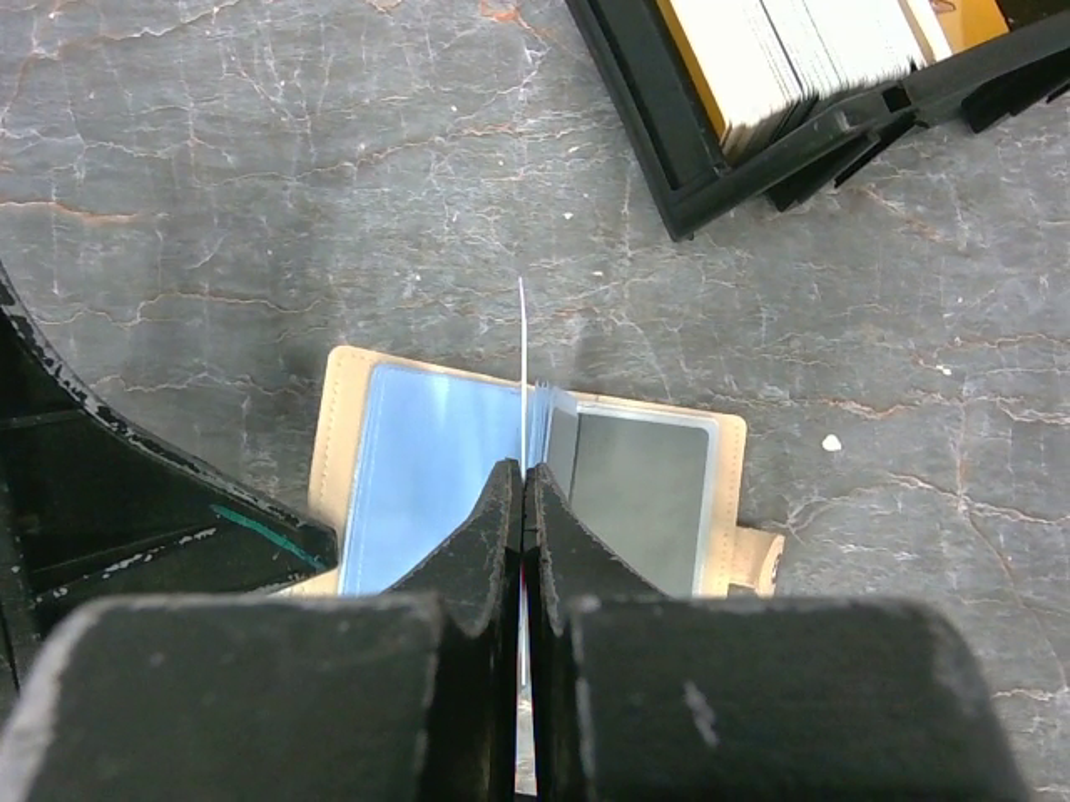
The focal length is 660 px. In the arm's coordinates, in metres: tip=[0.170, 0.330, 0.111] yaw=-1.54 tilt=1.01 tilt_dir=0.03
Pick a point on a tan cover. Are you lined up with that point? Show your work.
Tan cover: at (741, 558)
Going straight down, the gripper lands at: (521, 481)
Offset right in the picture ≈ 0.083 m
Offset up in the picture ≈ -0.030 m
Picture right, in the arm's axes = (cos(yaw), sin(yaw)) = (cos(-1.54), sin(-1.54)) = (0.031, -1.000)
Picture up, in the arm's axes = (-sin(yaw), cos(yaw)) = (1.000, 0.031)
Move = offset right · picture right + offset up · picture up = 0.083 · (0.031, -1.000) + (-0.030) · (1.000, 0.031) = (-0.027, -0.084) m
Goal = tip + move = (0.170, 0.330) + (-0.027, -0.084) = (0.143, 0.246) m
Distance to move = √((-0.027)² + (-0.084)²) = 0.088 m
Lined up (within 0.02 m)? 0.088 ≥ 0.02, so no
